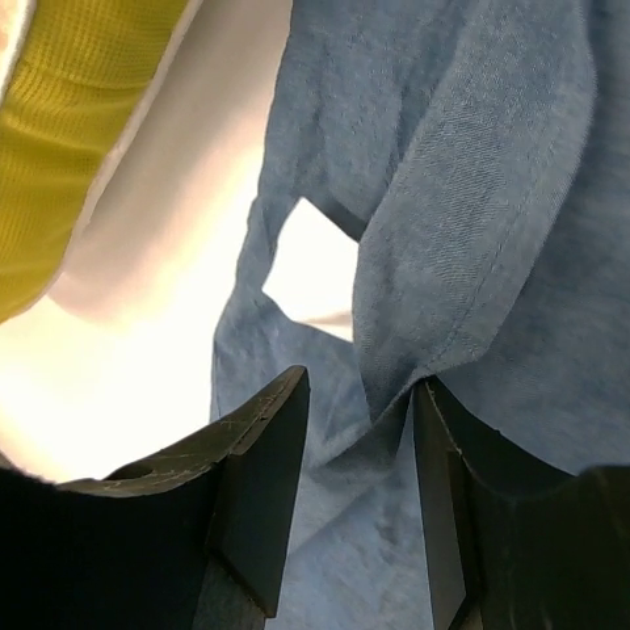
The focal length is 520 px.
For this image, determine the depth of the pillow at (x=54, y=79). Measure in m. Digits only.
0.125
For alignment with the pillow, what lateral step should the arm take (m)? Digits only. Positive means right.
-0.075
